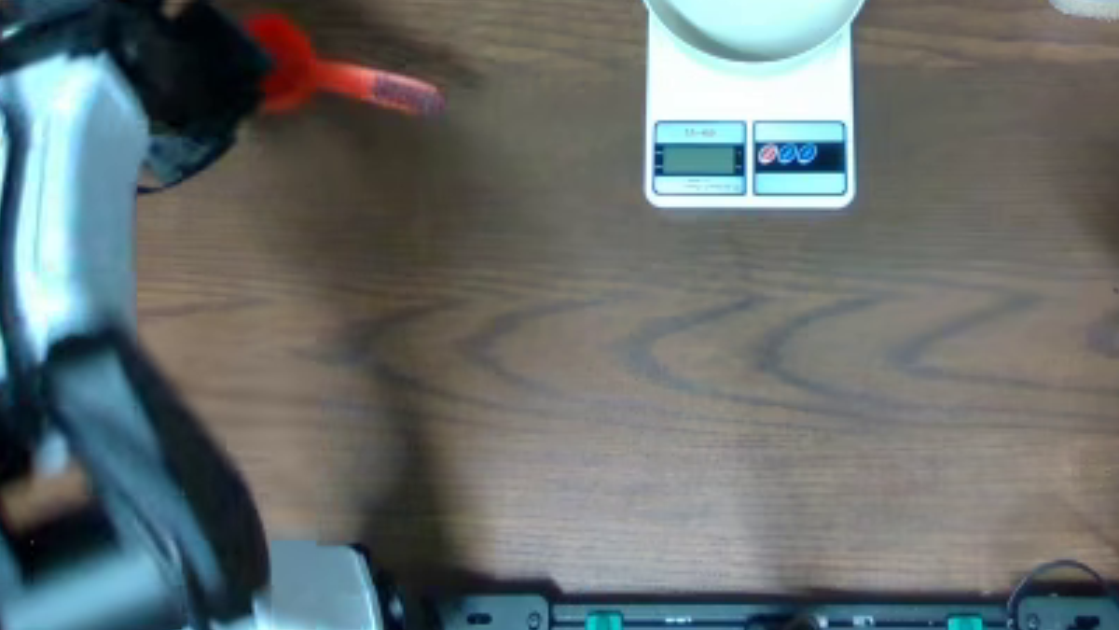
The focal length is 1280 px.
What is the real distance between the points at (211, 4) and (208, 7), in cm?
0.2
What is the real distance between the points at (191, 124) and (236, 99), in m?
0.036
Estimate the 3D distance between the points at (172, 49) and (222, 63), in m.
0.056
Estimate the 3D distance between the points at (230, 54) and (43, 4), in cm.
13.5
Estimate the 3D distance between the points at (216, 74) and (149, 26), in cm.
11.3
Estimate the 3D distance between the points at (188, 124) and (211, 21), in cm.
7.1
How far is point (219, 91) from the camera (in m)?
0.768
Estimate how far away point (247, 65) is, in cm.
77.9
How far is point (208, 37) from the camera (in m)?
0.780
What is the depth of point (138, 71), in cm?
62.0
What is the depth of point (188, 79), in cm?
72.7
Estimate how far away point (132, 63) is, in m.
0.616
